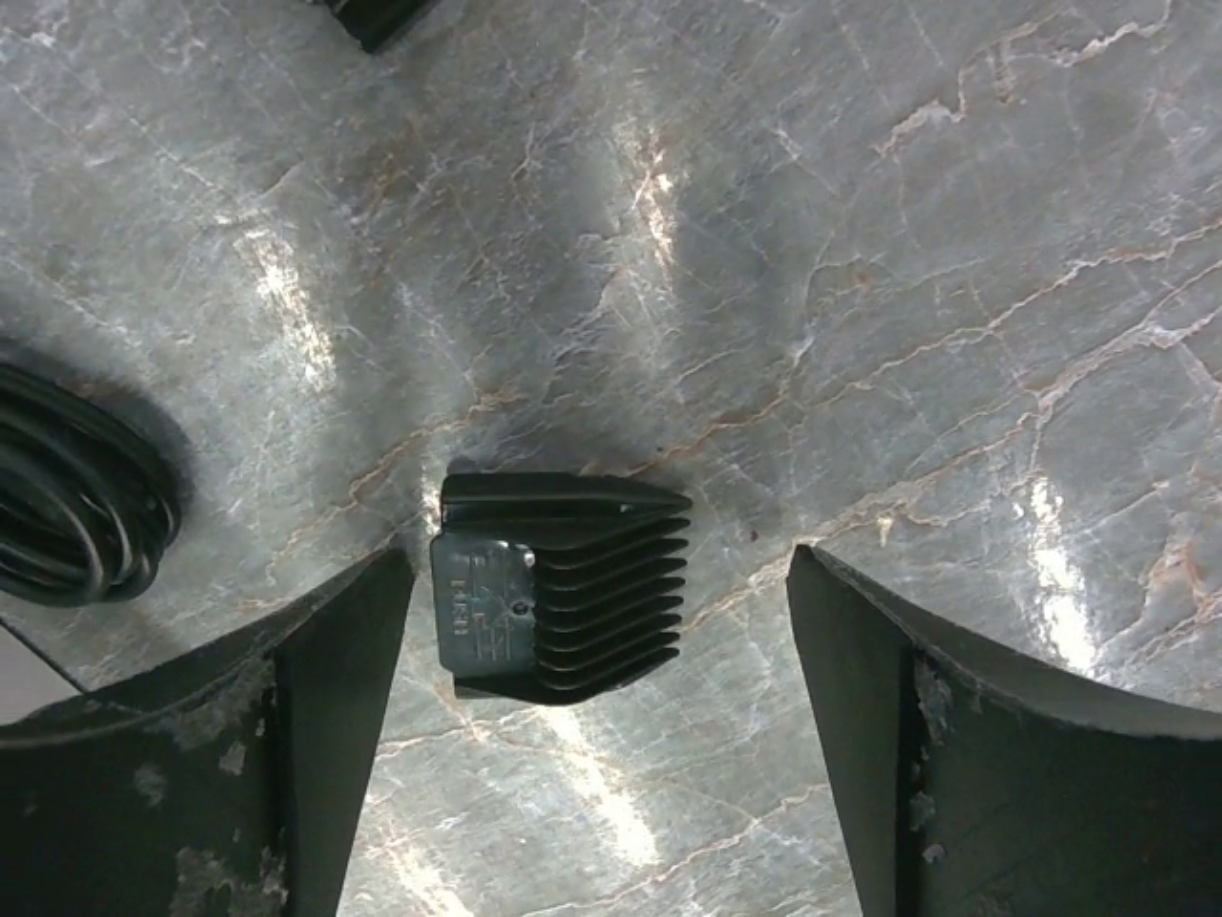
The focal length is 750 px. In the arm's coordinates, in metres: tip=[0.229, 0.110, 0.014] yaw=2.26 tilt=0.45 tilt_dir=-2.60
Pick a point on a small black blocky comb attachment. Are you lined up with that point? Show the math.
Small black blocky comb attachment: pixel (558, 568)
Spot straight below the gripper: (597, 564)
Gap right in the picture ~ -0.008 m
Gap up in the picture ~ 0.005 m
Picture right, in the arm's axes = (cos(yaw), sin(yaw)) = (cos(2.26), sin(2.26)) = (-0.636, 0.772)
Picture up, in the arm's axes = (-sin(yaw), cos(yaw)) = (-0.772, -0.636)
Move = gap right * picture right + gap up * picture up = -0.008 * (-0.636, 0.772) + 0.005 * (-0.772, -0.636) = (0.001, -0.009) m
Target = tip + move = (0.229, 0.110) + (0.001, -0.009) = (0.230, 0.101) m
Length of the move = sqrt(0.001**2 + (-0.009)**2) = 0.009 m
Lined up (within 0.02 m)? 0.009 < 0.02, so yes
